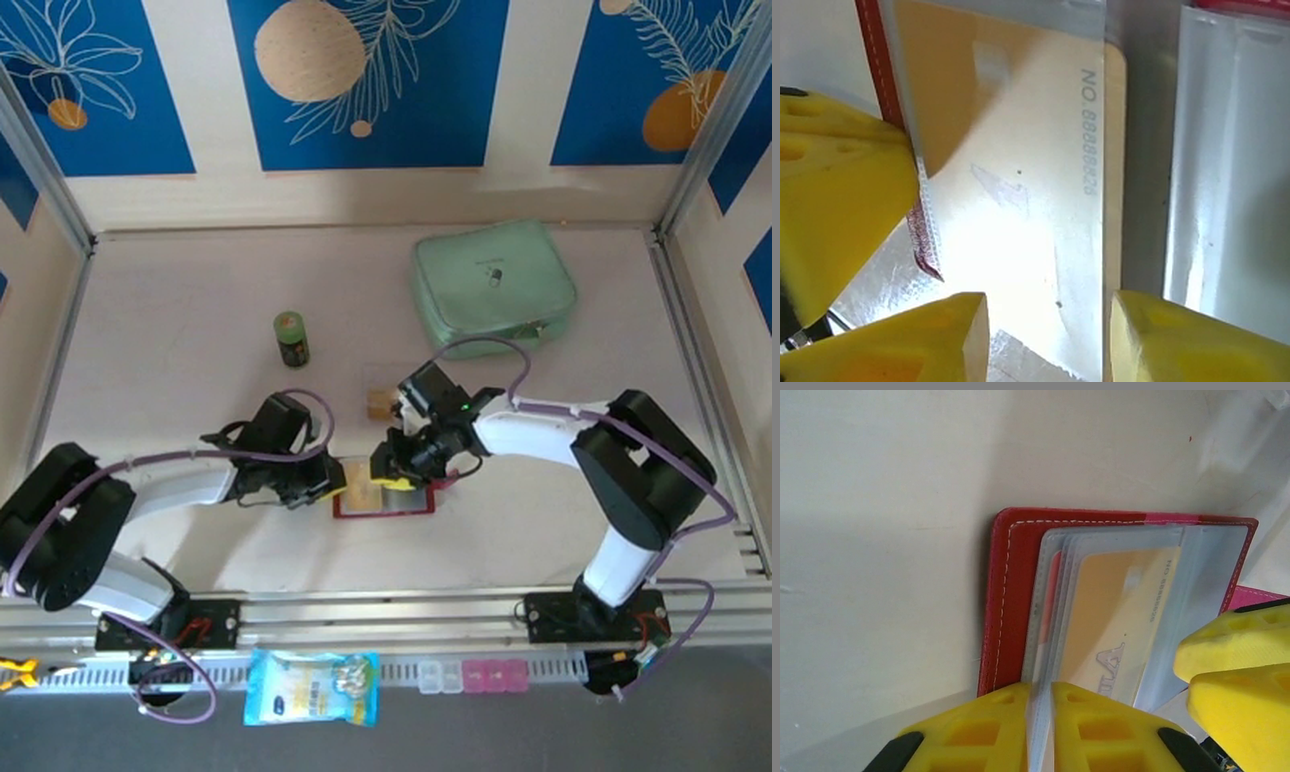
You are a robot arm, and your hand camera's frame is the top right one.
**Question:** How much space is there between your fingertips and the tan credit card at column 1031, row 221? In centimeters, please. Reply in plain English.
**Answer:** Distance from the fingertips to the tan credit card at column 1031, row 221: 2 cm.

